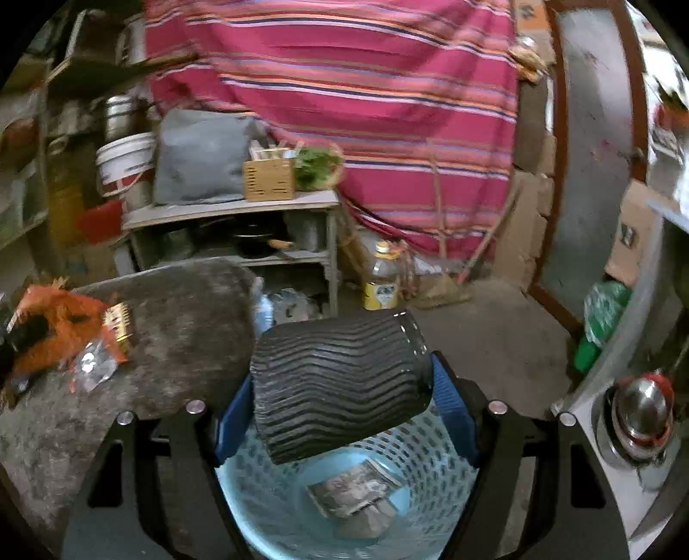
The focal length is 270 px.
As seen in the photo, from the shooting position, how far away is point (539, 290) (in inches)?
48.10

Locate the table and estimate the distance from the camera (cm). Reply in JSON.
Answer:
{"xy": [172, 328], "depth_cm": 31.7}

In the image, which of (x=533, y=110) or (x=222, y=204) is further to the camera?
(x=533, y=110)

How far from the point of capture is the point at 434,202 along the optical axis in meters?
1.22

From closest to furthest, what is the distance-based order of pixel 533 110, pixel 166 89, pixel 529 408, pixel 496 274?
pixel 529 408, pixel 166 89, pixel 533 110, pixel 496 274

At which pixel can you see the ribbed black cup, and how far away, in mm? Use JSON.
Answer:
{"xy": [338, 384], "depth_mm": 92}

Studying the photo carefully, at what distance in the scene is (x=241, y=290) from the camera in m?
0.46

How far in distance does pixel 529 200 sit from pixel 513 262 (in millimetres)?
387

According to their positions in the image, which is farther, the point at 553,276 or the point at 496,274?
the point at 496,274

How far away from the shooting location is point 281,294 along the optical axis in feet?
3.33

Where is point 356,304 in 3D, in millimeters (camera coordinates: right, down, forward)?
(46, 98, 1187)

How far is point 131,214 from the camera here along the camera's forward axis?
804mm

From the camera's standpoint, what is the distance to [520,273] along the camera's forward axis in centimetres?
134.8

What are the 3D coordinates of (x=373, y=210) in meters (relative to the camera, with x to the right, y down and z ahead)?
(0.130, -0.341, 1.214)

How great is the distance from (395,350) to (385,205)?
1188 mm

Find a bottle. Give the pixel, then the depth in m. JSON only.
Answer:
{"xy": [381, 280], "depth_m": 1.101}

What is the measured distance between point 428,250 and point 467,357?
0.60 meters

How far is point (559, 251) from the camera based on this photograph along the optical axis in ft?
3.50

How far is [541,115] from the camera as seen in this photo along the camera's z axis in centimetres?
92.9

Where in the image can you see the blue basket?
(276, 496)

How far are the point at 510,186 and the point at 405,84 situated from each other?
80.1cm
